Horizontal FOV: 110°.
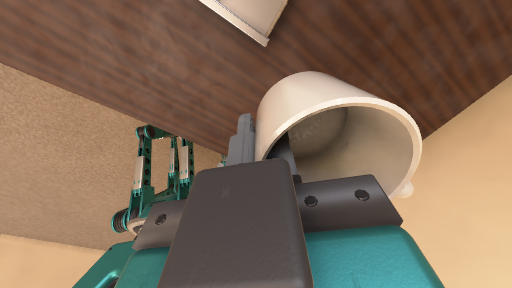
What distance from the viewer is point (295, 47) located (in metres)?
0.28

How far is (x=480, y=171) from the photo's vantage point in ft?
1.62

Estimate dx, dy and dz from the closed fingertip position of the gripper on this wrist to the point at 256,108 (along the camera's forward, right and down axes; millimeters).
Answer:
(182, -3, -50)

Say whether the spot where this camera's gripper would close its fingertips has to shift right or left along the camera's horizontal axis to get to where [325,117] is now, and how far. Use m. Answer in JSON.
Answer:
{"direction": "right", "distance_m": 0.056}

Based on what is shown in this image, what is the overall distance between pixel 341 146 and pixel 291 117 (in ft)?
0.33

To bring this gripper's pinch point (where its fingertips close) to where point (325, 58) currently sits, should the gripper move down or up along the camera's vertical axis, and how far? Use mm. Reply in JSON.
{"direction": "up", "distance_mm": 123}

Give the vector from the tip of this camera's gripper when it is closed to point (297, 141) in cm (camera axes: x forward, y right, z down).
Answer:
(1.1, 3.5, 1.4)

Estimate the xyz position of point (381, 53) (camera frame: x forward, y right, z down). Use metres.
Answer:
(0.295, 0.206, -0.148)

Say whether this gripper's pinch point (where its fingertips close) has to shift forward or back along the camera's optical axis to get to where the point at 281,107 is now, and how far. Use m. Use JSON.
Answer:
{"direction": "back", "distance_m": 0.060}

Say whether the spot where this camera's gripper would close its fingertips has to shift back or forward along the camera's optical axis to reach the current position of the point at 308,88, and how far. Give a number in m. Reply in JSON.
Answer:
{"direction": "back", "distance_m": 0.059}

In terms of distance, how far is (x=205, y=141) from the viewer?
1.234 ft

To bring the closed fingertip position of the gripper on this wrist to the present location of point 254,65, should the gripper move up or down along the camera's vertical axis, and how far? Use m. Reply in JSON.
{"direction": "up", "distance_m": 0.112}

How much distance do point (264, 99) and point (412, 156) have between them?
0.10m

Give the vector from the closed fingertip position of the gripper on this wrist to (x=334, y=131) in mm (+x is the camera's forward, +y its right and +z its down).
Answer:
(6, 67, 5)

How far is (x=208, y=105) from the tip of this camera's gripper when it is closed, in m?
0.20

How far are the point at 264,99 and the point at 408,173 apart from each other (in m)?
0.10

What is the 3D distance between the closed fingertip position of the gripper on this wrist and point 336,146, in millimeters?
72

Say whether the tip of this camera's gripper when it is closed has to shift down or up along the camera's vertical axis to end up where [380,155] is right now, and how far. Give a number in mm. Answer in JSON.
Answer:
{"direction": "down", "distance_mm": 24}

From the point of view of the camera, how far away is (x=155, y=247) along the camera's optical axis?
6.7cm

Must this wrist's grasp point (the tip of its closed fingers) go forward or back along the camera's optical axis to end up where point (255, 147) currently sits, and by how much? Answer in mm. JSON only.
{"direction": "back", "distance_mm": 46}
